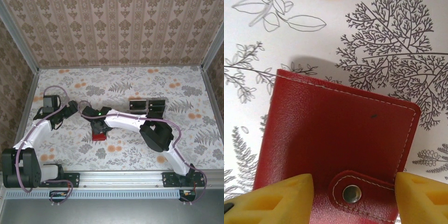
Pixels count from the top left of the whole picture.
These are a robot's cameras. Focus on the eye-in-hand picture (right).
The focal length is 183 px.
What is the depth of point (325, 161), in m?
0.09
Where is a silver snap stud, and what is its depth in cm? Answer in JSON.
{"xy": [352, 193], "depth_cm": 9.2}
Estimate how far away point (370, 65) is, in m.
0.10
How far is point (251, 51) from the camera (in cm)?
10.0
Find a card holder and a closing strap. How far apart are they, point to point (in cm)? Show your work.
Card holder: pixel (337, 135), depth ≈ 9.1 cm
Closing strap: pixel (369, 184), depth ≈ 9.3 cm
Gap in the image plane ≈ 3.0 cm
Depth gap = 9.3 - 9.1 = 0.2 cm
Distance = sqrt(gap in the image plane^2 + depth gap^2) = sqrt(3.0^2 + 0.2^2) = 3.0 cm
